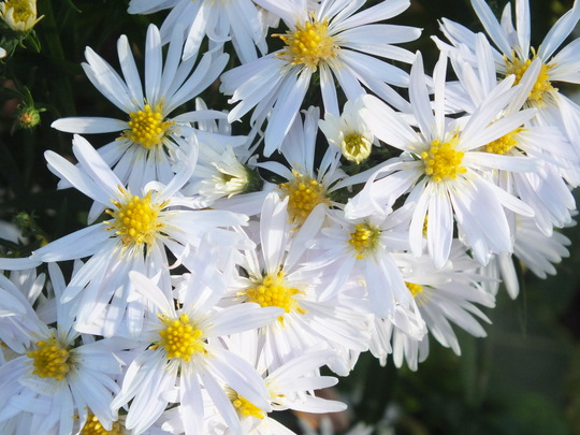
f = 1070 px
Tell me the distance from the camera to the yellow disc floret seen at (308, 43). 16.5 cm
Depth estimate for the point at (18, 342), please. 16.7 cm
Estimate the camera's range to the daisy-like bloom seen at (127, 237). 16.1 cm
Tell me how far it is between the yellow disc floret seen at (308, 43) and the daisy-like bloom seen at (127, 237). 4.1 cm
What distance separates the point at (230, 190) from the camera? 15.8 cm
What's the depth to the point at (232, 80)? 16.4 cm
